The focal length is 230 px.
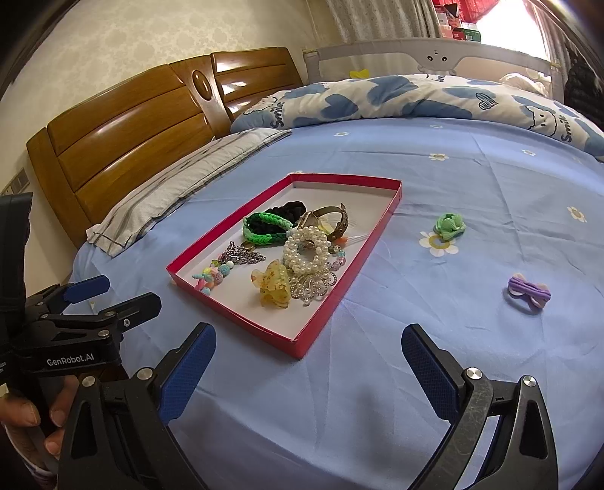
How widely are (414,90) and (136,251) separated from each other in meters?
1.016

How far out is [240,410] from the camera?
138 mm

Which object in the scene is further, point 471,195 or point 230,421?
point 471,195

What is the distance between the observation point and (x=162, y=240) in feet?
1.297

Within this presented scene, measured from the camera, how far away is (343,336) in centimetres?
17.5

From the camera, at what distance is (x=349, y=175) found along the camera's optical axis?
0.361m

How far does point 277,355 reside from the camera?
172mm

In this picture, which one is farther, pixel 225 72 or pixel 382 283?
pixel 225 72

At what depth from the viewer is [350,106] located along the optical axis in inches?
29.69

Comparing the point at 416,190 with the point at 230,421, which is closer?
the point at 230,421

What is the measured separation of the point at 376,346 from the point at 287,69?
1835 millimetres

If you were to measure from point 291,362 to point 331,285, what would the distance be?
7.7 centimetres

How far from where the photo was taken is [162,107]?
711mm

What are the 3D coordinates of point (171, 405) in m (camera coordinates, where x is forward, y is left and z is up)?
(0.061, 0.049, -0.053)

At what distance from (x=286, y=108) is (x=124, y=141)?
694 mm

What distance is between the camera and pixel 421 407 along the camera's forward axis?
0.378 feet

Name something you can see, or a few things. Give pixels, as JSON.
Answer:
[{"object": "green hair tie", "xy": [449, 224]}, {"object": "purple bow hair tie", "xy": [529, 292]}, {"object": "green braided bracelet", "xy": [264, 228]}, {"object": "red tray", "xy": [350, 264]}, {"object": "pearl bracelet", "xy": [305, 252]}]

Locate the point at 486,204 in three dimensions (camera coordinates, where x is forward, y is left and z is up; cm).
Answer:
(25.9, -26.2, 7.9)
